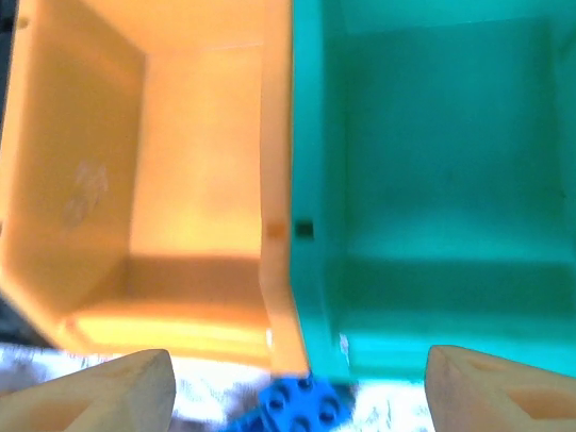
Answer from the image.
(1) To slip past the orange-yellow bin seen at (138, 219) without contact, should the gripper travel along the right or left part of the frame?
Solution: right
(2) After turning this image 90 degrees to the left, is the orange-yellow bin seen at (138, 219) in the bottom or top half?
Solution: bottom
